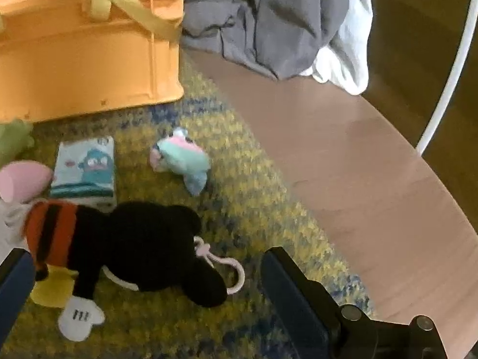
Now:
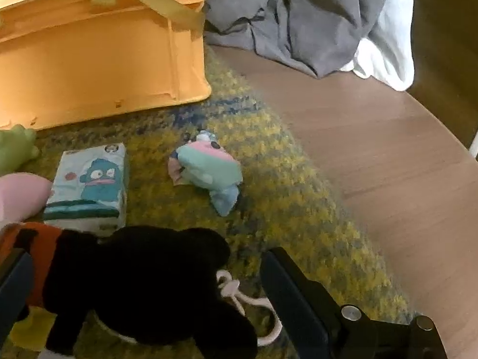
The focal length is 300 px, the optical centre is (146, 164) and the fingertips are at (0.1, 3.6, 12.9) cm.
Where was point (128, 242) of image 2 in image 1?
[132, 215]
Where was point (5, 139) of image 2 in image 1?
[8, 131]
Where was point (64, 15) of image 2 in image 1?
[62, 24]
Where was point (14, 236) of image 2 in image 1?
[43, 211]
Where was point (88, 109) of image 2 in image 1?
[77, 105]
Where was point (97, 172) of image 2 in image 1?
[92, 160]
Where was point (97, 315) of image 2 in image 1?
[109, 269]
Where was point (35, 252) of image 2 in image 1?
[61, 223]
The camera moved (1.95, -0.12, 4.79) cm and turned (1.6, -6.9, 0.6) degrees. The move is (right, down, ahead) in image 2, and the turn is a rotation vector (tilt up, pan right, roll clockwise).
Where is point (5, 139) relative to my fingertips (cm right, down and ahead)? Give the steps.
Match in image 1: (8, 131)
Lens distortion: significant, but it mostly cancels in the depth
With the camera's turn undone = (8, 131) rotated by (-1.6, 6.9, -0.6) degrees = (50, 142)
Disparity in x = 50 - 5 = 45 px
Pixels from centre = 50 - 146 = -96 px
Depth = (focal length * move right - pixels from centre * move ahead) / disparity = (300 * 1.95 - (-96) * 4.79) / 45 = (585 - (-459.84)) / 45 = 1044.84 / 45 = 23.2 cm
Right of the camera ≈ -11.9 cm
Down from the camera ≈ -2.1 cm
From the fingertips = (right, down, depth) - fingertips = (-11.9, -2.1, 23.2) - (0.1, 3.6, 12.9) = (-12.0, -5.7, 10.3) cm
Would the fingertips close on that exact spot? no
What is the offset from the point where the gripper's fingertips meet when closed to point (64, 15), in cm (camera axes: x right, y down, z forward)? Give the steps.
Match in image 1: (62, 24)
Lens distortion: significant, but it mostly cancels in the depth
With the camera's turn undone = (62, 24) rotated by (-1.6, 6.9, -0.6) degrees = (99, 38)
Disparity in x = 99 - 64 = 35 px
Pixels from centre = 99 - 146 = -47 px
Depth = (focal length * move right - pixels from centre * move ahead) / disparity = (300 * 1.95 - (-47) * 4.79) / 35 = (585 - (-225.13)) / 35 = 810.13 / 35 = 23.1 cm
Right of the camera ≈ -7.1 cm
Down from the camera ≈ -13.0 cm
From the fingertips = (right, down, depth) - fingertips = (-7.1, -13.0, 23.1) - (0.1, 3.6, 12.9) = (-7.2, -16.6, 10.2) cm
Would the fingertips close on that exact spot? no
